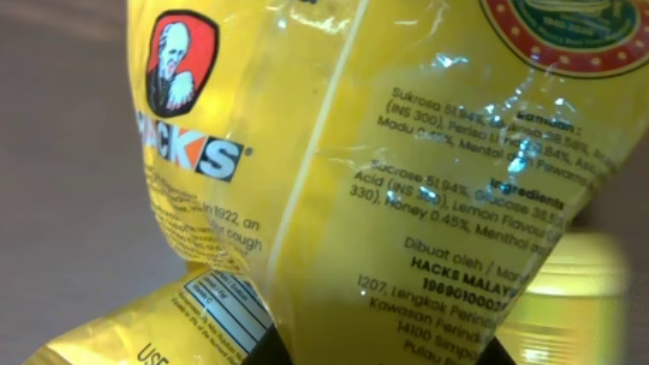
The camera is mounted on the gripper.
How far away from the viewer does the spot at pixel column 313, row 2 sit?
A: 134 mm
B: 66 mm
C: 32 mm
D: 16 mm
B

Compute the norm of the vector from the spot at pixel column 323, row 125 to the spot at pixel column 313, row 2.
18 mm

Where along the depth axis is the spot at pixel column 598, row 228, counting from the camera?
A: 364 mm
B: 202 mm
B

Estimate how far from the lens the spot at pixel column 348, row 197 is.
A: 61 mm
B: 26 mm
C: 40 mm
D: 94 mm
A

Estimate depth: the spot at pixel column 239, row 142.
A: 108 mm
B: 66 mm
C: 40 mm
B

